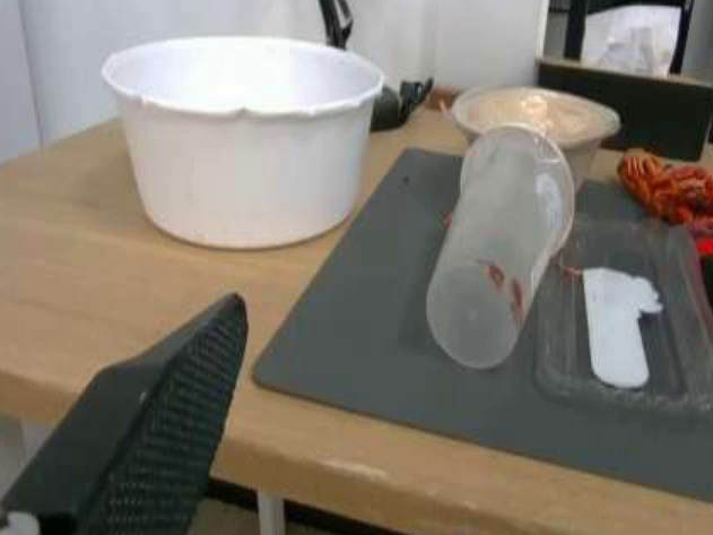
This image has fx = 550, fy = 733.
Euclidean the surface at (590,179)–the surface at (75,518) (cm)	61.9
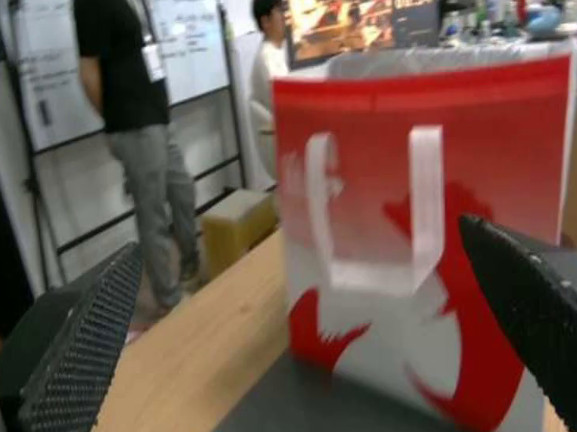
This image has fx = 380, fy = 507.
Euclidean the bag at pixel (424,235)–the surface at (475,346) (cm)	12.8
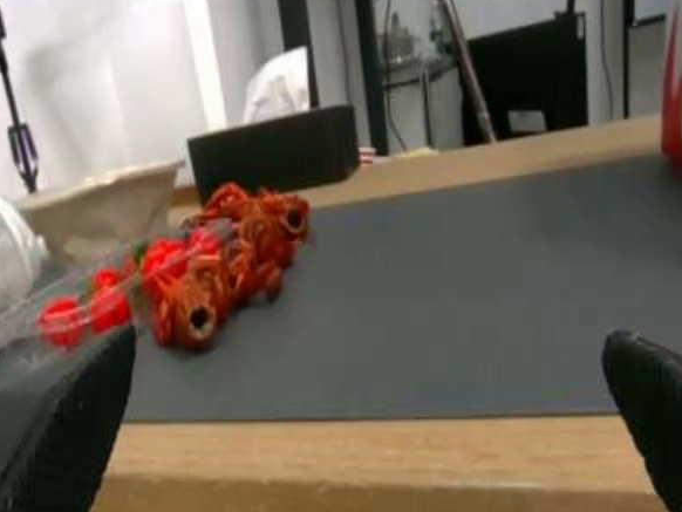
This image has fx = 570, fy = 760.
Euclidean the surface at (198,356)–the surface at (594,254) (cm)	24.2
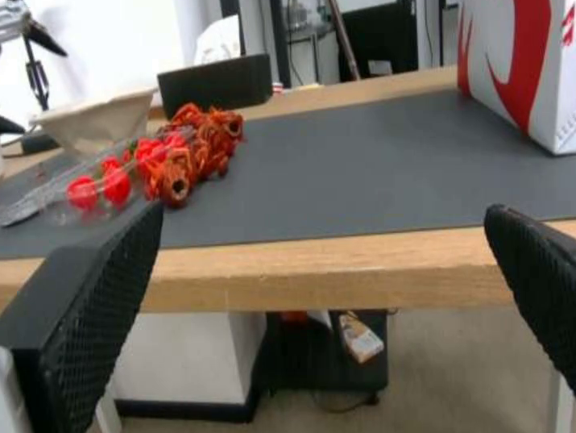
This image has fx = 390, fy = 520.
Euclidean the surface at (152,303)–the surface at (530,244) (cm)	24.2
